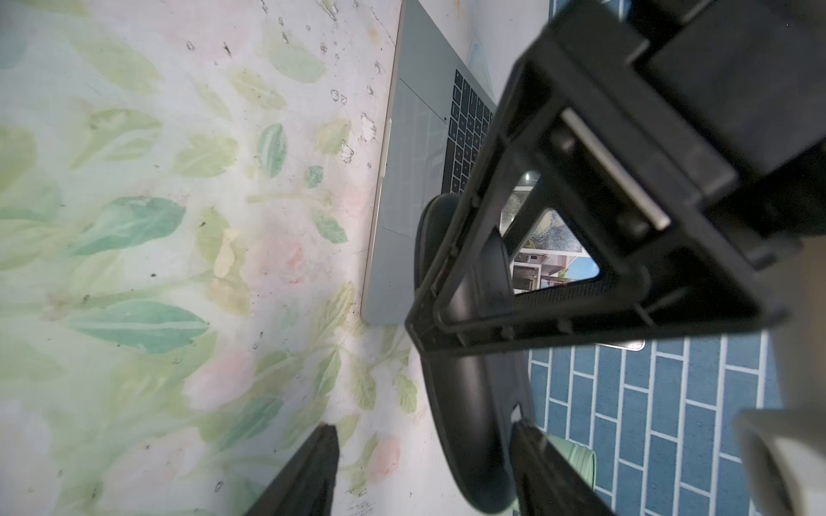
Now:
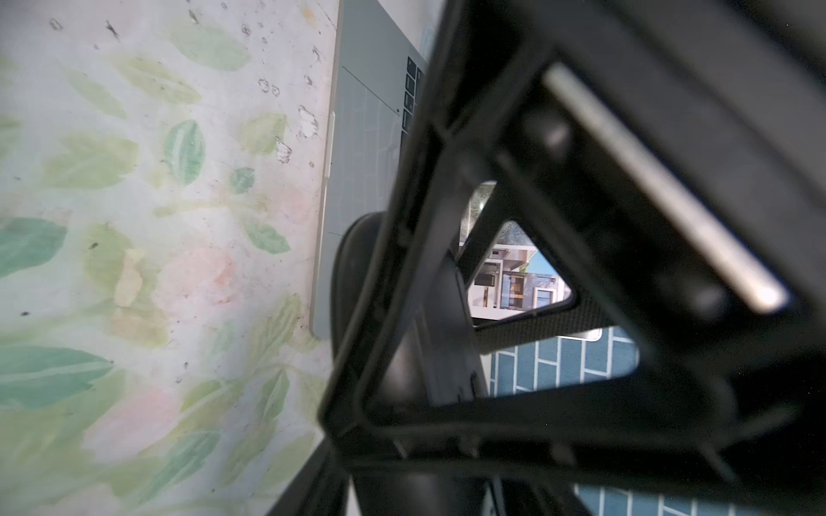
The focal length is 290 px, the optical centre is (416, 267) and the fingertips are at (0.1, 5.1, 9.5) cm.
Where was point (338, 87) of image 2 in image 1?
[395, 97]
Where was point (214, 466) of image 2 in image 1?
[277, 429]
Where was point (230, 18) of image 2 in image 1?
[312, 38]
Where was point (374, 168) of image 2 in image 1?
[421, 170]
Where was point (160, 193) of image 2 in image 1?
[252, 184]
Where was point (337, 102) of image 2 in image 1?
[393, 110]
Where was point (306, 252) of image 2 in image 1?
[361, 244]
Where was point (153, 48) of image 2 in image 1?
[254, 64]
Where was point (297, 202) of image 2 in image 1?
[356, 198]
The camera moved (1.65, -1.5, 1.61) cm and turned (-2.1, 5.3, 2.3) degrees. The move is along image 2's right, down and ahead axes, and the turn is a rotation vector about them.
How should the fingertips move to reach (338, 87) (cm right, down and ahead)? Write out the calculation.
In image 1: (395, 97)
Lens distortion: small
Without the rotation = (395, 97) rotated by (2.1, -5.3, -2.3) degrees = (360, 82)
Disparity in x = 360 - 338 = 22 px
Pixels from centre = 360 - 416 = -56 px
Depth = (focal length × move right - pixels from centre × move ahead) / disparity = (290 × 1.65 - (-56) × 1.61) / 22 = (478.5 - (-90.16)) / 22 = 568.66 / 22 = 25.8 cm
Right of the camera ≈ -7.0 cm
Down from the camera ≈ -14.9 cm
From the fingertips = (right, down, depth) - fingertips = (-7.0, -14.9, 25.8) - (0.1, 5.1, 9.5) = (-7.1, -20.0, 16.3) cm
If I closed now, would that point be between the fingertips? no
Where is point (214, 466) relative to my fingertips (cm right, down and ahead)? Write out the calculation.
In image 1: (277, 429)
Lens distortion: small
Without the rotation = (277, 429) rotated by (2.1, -5.3, -2.3) degrees = (252, 429)
Disparity in x = 252 - 214 = 38 px
Pixels from centre = 252 - 416 = -164 px
Depth = (focal length × move right - pixels from centre × move ahead) / disparity = (290 × 1.65 - (-164) × 1.61) / 38 = (478.5 - (-264.04)) / 38 = 742.54 / 38 = 19.5 cm
Right of the camera ≈ -13.7 cm
Down from the camera ≈ 12.5 cm
From the fingertips = (right, down, depth) - fingertips = (-13.7, 12.5, 19.5) - (0.1, 5.1, 9.5) = (-13.8, 7.4, 10.0) cm
If I closed now, would that point be between the fingertips? no
